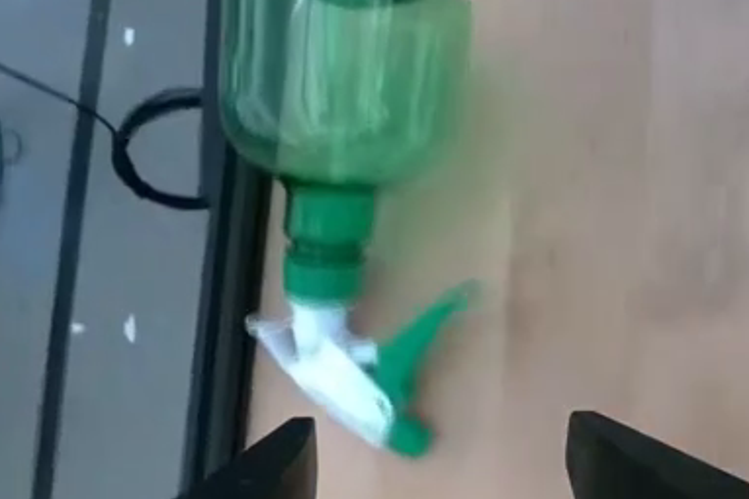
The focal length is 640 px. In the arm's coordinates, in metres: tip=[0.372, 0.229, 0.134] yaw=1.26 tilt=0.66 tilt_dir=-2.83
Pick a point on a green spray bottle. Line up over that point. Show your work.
Green spray bottle: pixel (345, 36)
Going straight down, the gripper lands at: (560, 434)
Gap right in the image ≈ -0.048 m
Gap up in the image ≈ 0.123 m
Image right, in the arm's axes = (cos(yaw), sin(yaw)) = (cos(1.26), sin(1.26)) = (0.306, 0.952)
Image up, in the arm's axes = (-sin(yaw), cos(yaw)) = (-0.952, 0.306)
Move = gap right · image right + gap up · image up = -0.048 · (0.306, 0.952) + 0.123 · (-0.952, 0.306) = (-0.132, -0.008) m
Target = tip + move = (0.372, 0.229) + (-0.132, -0.008) = (0.240, 0.221) m
Length of the move = √((-0.132)² + (-0.008)²) = 0.132 m
Already lined up (within 0.02 m)? 0.132 ≥ 0.02, so no
